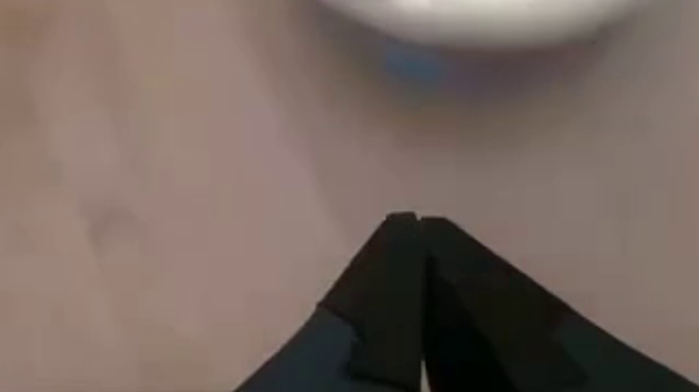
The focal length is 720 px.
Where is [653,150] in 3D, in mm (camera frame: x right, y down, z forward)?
(62, -9, 145)

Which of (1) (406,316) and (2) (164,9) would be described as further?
(2) (164,9)

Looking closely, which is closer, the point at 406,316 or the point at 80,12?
the point at 406,316

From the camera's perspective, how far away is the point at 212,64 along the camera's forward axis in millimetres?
153

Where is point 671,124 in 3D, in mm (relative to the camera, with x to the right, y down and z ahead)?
(66, -15, 146)

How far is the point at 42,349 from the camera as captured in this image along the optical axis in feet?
0.48

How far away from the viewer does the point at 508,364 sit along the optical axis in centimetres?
6.6

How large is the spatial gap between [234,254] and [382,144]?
0.04 metres

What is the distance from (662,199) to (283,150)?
0.08m

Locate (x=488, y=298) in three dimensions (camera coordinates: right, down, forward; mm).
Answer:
(15, 11, 79)

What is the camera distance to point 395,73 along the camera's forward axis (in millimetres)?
151

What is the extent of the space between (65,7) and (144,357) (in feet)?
0.26

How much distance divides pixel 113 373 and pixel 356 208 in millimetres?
58

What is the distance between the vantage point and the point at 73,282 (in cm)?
14.7

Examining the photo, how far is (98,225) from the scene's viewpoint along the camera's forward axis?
0.488 feet

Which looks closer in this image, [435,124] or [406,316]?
[406,316]

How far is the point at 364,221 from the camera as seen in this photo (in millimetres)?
146

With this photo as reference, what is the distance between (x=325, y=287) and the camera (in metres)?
0.14

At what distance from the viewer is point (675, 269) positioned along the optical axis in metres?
0.14

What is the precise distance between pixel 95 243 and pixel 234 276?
1.17 inches

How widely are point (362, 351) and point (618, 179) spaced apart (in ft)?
0.32
